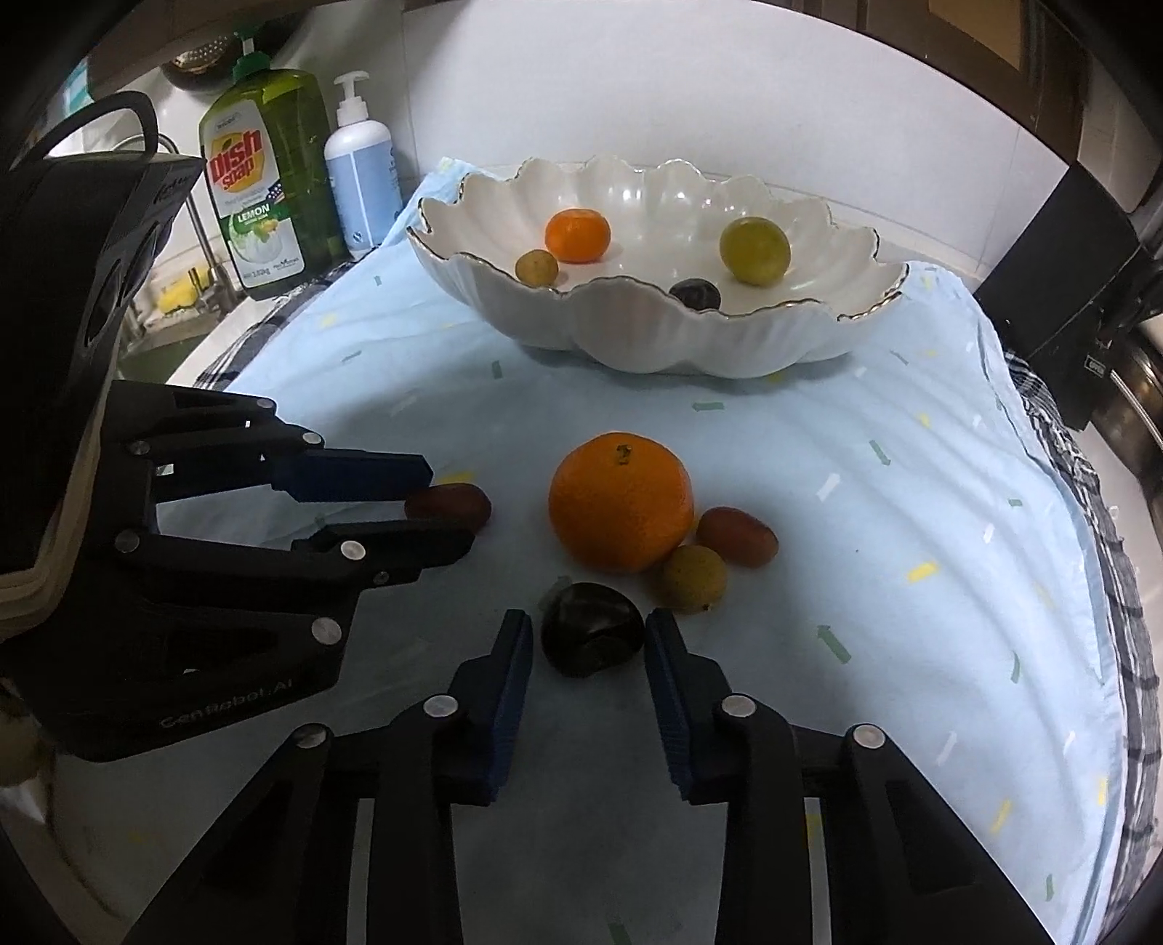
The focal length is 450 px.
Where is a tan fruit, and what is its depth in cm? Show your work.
Location: (695, 578)
Edges: (669, 556), (714, 605)
Span in pixels = √((714 - 669)² + (605 - 556)²) = 67 px
Real span ≈ 2.0 cm
Distance = focal length × real span / span in pixels = 450 × 2.0 / 67 = 13.4 cm
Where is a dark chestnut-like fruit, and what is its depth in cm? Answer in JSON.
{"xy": [593, 638], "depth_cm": 11.4}
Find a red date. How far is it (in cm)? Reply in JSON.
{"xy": [449, 504], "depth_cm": 15.1}
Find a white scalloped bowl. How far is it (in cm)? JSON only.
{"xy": [727, 335], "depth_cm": 14.6}
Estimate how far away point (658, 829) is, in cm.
9.7
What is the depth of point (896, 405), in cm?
20.4
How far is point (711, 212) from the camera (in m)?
0.293
